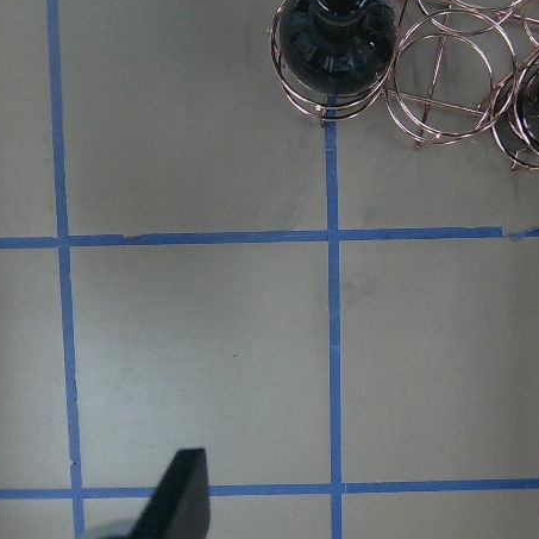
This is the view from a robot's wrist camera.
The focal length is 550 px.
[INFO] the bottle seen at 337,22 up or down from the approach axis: up
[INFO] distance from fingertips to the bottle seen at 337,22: 18 cm
